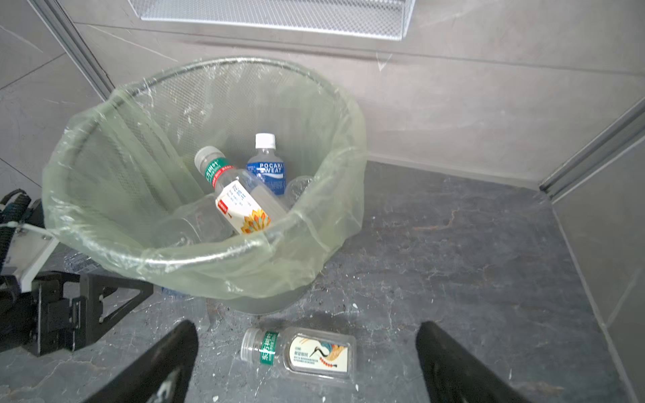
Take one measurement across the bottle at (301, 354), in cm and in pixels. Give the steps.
True size ≈ 15.9 cm
Opposite edges: (241, 345), (355, 362)
Apparent size = sqrt((355 - 241)^2 + (362 - 345)^2) = 115 px
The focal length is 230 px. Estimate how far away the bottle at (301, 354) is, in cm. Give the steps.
Distance from the camera = focal length * true size / apparent size = 230 * 15.9 / 115 = 31.8 cm
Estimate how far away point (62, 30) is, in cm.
54.1
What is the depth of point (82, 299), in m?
0.231
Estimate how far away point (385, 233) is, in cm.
46.5
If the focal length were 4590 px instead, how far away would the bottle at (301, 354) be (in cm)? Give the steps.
Distance from the camera = focal length * true size / apparent size = 4590 * 15.9 / 115 = 634.6 cm
